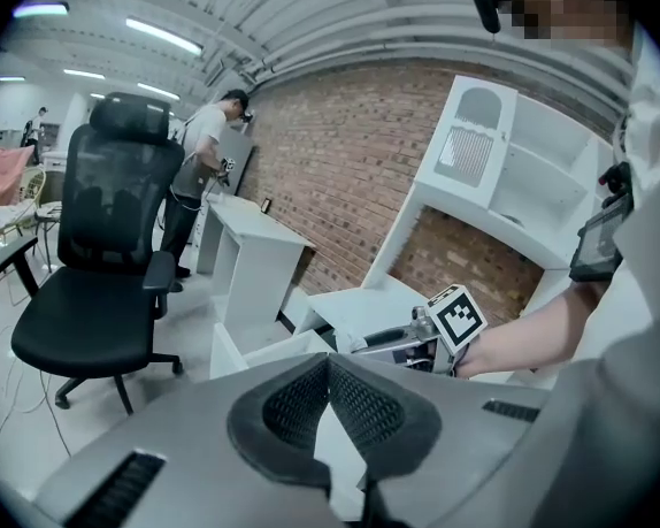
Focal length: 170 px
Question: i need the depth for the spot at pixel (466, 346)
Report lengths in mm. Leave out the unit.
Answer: 190

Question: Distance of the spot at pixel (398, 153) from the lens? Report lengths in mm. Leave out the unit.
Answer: 966

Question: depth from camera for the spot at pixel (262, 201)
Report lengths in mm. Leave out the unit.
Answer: 1743

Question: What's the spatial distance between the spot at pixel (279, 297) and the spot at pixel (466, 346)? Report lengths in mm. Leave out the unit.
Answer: 1234

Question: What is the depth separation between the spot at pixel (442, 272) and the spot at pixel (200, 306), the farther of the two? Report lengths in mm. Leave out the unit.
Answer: 282

